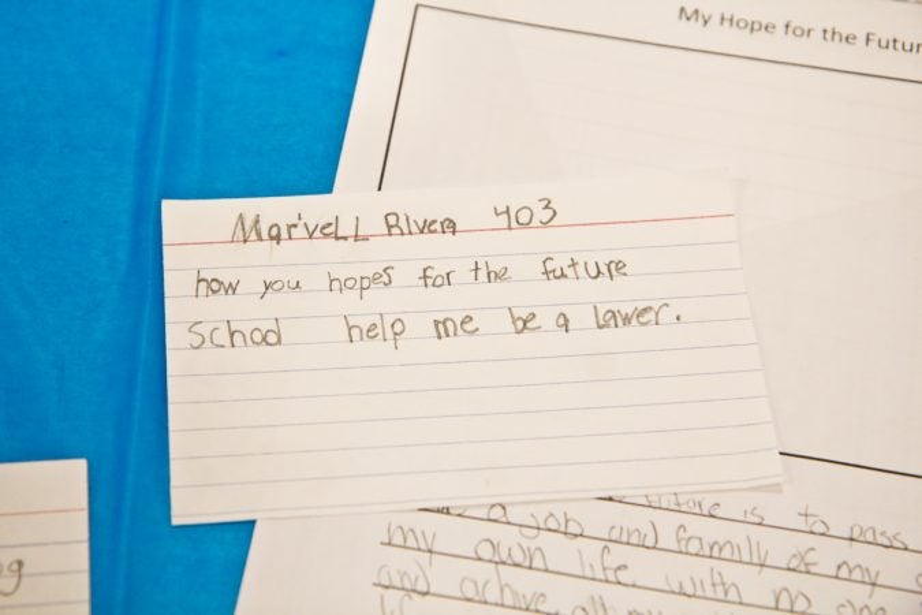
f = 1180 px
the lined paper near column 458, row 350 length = 13 cm
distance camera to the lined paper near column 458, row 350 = 25 cm
